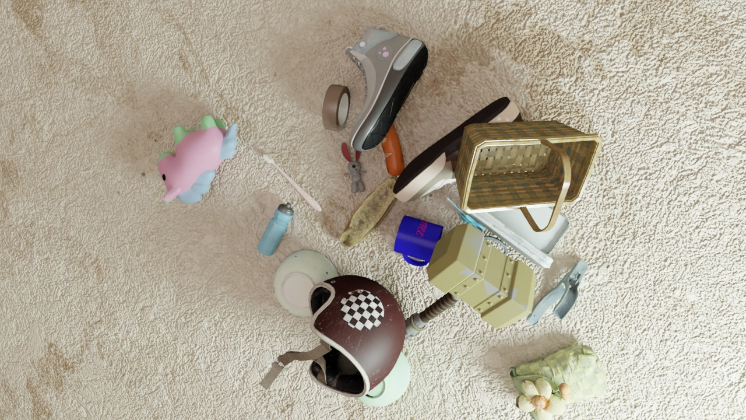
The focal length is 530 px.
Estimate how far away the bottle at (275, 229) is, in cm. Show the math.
Opposite edges: (289, 204), (263, 254)
True size across the line of sight ~ 12.9 cm
Apparent size = sqrt((289 - 263)**2 + (254 - 204)**2) = 56 px
Distance from the camera = focal length * true size / apparent size = 530 * 12.9 / 56 = 122.1 cm
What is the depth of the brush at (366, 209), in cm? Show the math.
Opposite edges: (396, 177), (340, 242)
True size across the line of sight ~ 18.4 cm
Apparent size = sqrt((396 - 340)**2 + (242 - 177)**2) = 86 px
Distance from the camera = focal length * true size / apparent size = 530 * 18.4 / 86 = 113.4 cm
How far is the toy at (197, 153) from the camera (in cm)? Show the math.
Opposite edges: (211, 115), (167, 202)
True size across the line of sight ~ 21.8 cm
Apparent size = sqrt((211 - 167)**2 + (202 - 115)**2) = 97 px
Distance from the camera = focal length * true size / apparent size = 530 * 21.8 / 97 = 119.1 cm
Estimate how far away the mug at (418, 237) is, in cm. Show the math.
Opposite edges: (423, 220), (410, 264)
True size across the line of sight ~ 9.7 cm
Apparent size = sqrt((423 - 410)**2 + (264 - 220)**2) = 46 px
Distance from the camera = focal length * true size / apparent size = 530 * 9.7 / 46 = 111.8 cm
